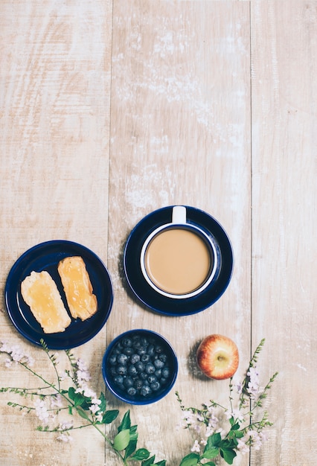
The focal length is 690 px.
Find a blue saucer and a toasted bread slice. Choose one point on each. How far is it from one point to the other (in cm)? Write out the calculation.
Blue saucer: at (159, 298), depth: about 109.8 cm
Toasted bread slice: at (77, 287), depth: about 109.4 cm
Gap in the image plane: about 13.2 cm
Depth gap = 109.8 - 109.4 = 0.4 cm
Straight-line distance = sqrt(gap in the image plane^2 + depth gap^2) = sqrt(13.2^2 + 0.4^2) = 13.2 cm
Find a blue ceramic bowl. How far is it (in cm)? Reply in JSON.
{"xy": [140, 367], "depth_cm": 107.0}
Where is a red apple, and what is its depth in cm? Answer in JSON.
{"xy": [218, 356], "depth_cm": 108.1}
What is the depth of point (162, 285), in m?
1.082
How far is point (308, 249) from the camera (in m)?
1.133
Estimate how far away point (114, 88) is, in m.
1.147
